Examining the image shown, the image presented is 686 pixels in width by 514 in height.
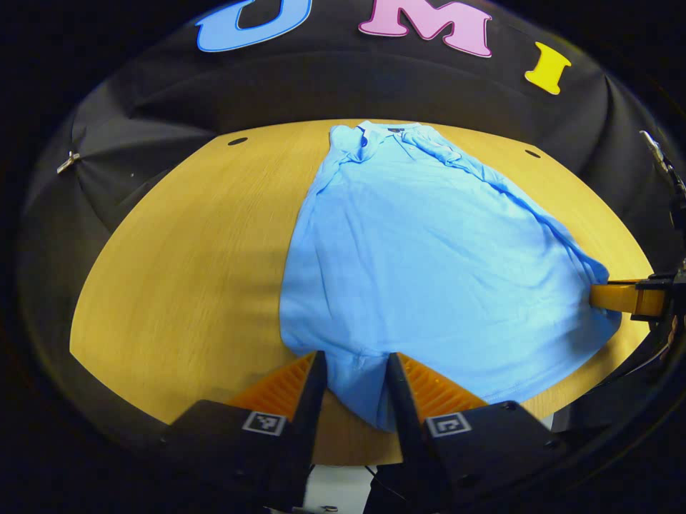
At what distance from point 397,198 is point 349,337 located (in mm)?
181

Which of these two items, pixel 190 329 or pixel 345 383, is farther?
pixel 190 329

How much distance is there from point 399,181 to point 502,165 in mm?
292

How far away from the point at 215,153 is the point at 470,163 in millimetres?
545

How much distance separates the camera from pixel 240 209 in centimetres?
26.1

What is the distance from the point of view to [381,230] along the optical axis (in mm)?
216

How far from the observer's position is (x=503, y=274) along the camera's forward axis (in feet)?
0.563

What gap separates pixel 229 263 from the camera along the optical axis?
20.2 cm

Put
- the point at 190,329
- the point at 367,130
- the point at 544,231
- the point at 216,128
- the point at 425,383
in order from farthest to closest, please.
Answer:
the point at 216,128 → the point at 367,130 → the point at 544,231 → the point at 190,329 → the point at 425,383

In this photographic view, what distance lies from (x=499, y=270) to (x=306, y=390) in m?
0.189

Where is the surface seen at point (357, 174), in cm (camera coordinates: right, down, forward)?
(1.8, -12.6, 29.4)

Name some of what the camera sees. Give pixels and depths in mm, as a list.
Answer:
- blue shirt (424,264): 186 mm

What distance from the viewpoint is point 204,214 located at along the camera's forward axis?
0.262 meters

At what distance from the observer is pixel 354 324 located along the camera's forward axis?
0.153 m

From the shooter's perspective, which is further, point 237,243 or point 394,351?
point 237,243

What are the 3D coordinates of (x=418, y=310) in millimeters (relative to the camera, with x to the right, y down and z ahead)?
(54, 44, 157)

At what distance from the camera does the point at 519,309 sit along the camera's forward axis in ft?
0.482

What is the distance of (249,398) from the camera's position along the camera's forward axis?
0.265 feet
